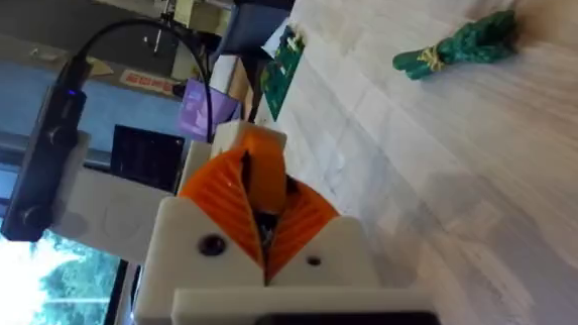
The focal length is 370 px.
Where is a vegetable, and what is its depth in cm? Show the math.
Pixel: (457, 46)
Endpoints: (403, 71), (515, 30)
Apparent span = √((515 − 403)² + (71 − 30)²) = 119 px
Physical span ≈ 8.9 cm
Distance from the camera = focal length × physical span ÷ apparent span = 370 × 8.9 ÷ 119 = 27.7 cm
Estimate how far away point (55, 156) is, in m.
0.293
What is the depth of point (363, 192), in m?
0.386
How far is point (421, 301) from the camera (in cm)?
10.9
